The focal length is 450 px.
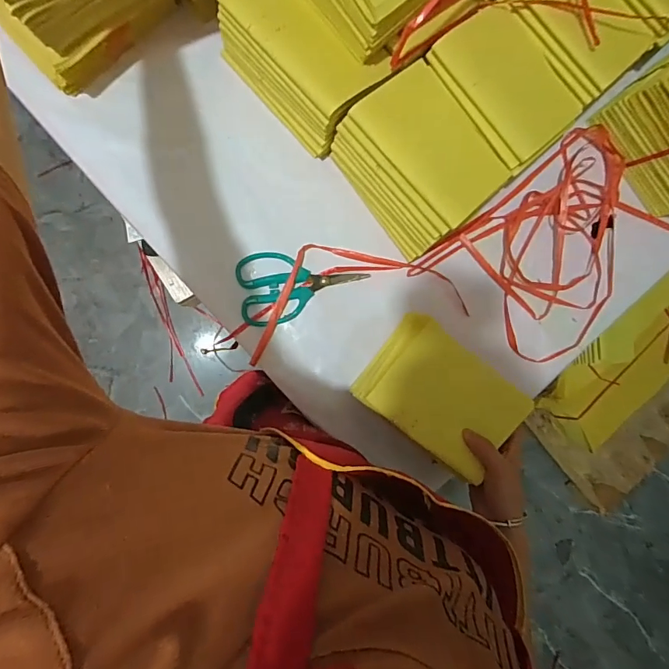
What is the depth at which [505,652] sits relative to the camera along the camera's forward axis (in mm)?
252

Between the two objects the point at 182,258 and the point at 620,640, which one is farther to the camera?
the point at 620,640

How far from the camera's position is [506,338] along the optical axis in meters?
0.574

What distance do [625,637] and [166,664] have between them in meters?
2.172

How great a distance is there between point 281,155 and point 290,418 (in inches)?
12.84

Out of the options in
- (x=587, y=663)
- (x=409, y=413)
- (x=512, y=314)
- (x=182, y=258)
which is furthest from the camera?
(x=587, y=663)

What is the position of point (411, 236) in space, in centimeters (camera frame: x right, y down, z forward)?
(9.0, -11.5, 52.4)

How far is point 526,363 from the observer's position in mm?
572

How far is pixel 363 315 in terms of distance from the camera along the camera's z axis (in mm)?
557

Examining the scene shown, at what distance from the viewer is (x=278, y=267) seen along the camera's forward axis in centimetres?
53.6

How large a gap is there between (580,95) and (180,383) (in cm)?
124.6

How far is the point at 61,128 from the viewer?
50.4cm

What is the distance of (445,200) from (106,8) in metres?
0.377

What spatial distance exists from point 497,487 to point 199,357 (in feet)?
3.655

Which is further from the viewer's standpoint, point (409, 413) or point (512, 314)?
point (512, 314)

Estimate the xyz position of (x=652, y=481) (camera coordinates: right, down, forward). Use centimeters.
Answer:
(115.5, 53.6, 162.8)

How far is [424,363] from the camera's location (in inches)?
18.35

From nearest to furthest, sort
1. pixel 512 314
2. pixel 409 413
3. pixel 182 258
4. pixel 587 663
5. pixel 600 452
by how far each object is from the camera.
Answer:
pixel 409 413 → pixel 182 258 → pixel 512 314 → pixel 600 452 → pixel 587 663

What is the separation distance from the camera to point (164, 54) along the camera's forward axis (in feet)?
1.678

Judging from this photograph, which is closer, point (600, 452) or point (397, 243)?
point (397, 243)

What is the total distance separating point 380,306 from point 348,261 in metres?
0.068

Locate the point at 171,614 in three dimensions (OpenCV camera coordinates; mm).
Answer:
(-57, 98, 156)

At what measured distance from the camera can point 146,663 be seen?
5.65 inches
